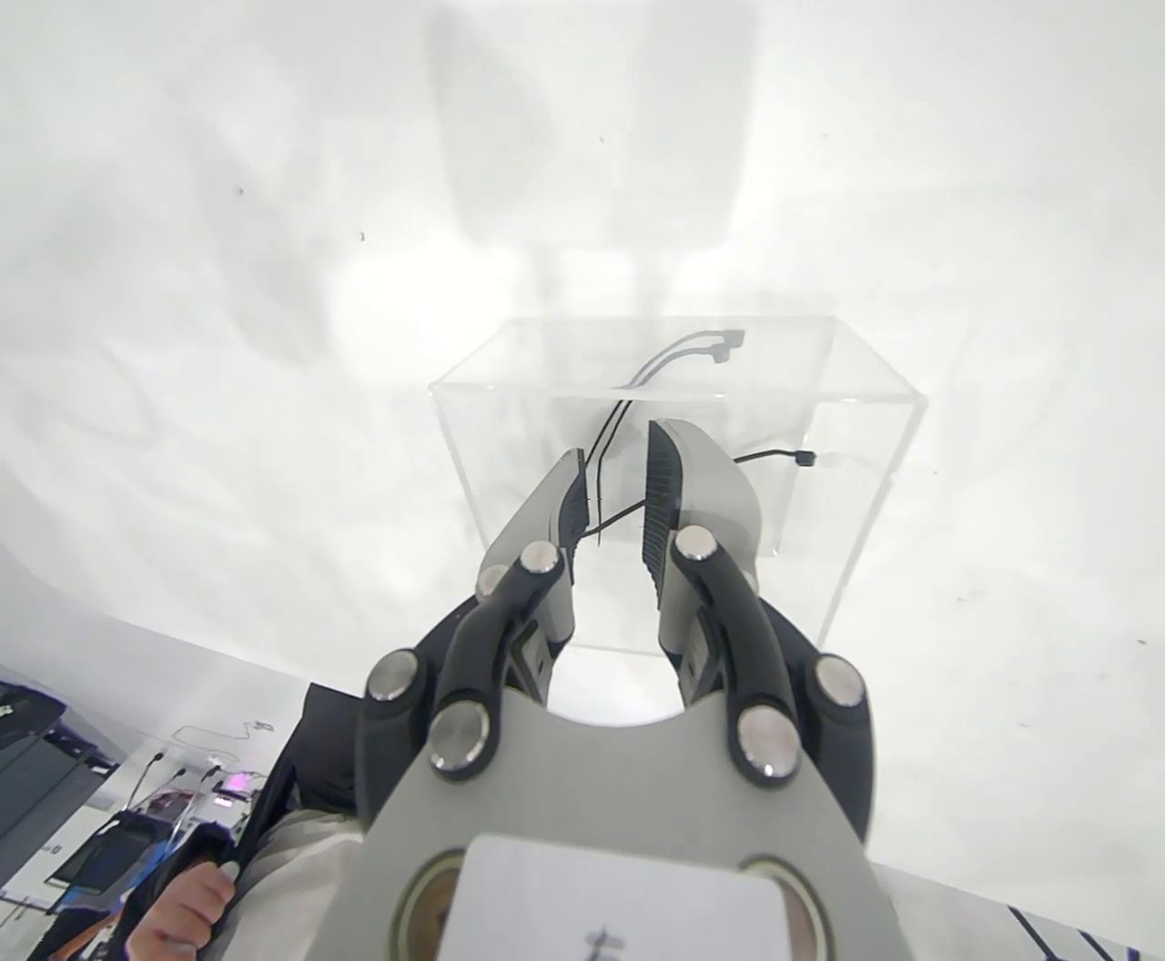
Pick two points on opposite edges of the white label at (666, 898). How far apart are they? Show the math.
Actual size ≈ 3.8 cm
Edge pixels: (454, 898), (782, 898)
Size in pixels = 782 − 454 = 328 px
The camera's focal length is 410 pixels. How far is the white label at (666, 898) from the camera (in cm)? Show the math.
Distance from the camera = focal length × actual size ÷ size in pixels = 410 × 3.8 ÷ 328 = 4.8 cm
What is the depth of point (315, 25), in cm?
8.5
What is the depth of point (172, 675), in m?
2.227
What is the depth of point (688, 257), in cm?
9.9
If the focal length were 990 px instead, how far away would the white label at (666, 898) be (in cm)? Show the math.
Distance from the camera = focal length × actual size ÷ size in pixels = 990 × 3.8 ÷ 328 = 11.5 cm
